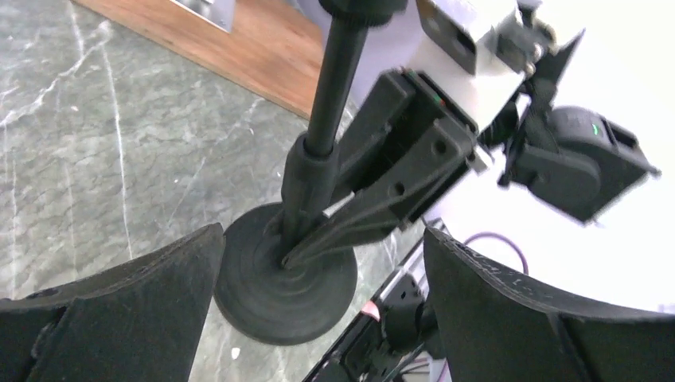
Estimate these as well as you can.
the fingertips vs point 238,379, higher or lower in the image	higher
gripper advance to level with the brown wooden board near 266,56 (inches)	15.5
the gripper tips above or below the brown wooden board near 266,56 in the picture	below
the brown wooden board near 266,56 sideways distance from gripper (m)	left 0.102
